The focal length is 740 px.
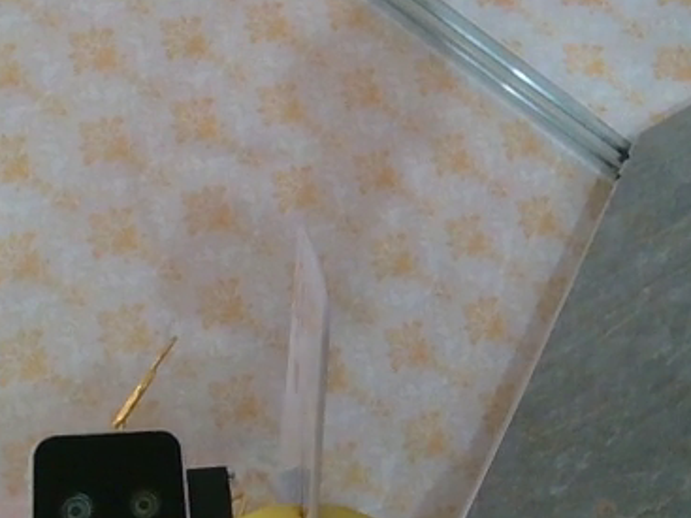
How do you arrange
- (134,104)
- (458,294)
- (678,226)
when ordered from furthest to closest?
(458,294)
(134,104)
(678,226)

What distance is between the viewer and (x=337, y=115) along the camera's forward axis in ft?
2.607

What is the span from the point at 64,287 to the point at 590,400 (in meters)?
0.469

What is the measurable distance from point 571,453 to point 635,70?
42.2 centimetres

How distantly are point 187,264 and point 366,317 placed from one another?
0.189 m

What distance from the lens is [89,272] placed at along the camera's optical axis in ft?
2.228

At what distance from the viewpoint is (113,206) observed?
2.293 ft

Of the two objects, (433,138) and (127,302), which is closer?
(127,302)

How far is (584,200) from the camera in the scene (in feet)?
2.870

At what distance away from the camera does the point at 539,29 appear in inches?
31.42

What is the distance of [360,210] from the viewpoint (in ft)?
2.562

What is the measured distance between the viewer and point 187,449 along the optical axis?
2.214ft

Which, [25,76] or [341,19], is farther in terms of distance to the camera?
[341,19]

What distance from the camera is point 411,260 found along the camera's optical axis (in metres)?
0.788

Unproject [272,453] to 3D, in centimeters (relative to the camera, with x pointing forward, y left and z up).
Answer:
(70.0, 7.1, -18.5)

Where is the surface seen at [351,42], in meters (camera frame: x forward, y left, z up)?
(0.818, -0.005, 0.240)

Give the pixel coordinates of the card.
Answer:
[307, 368]

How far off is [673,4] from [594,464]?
1.406ft
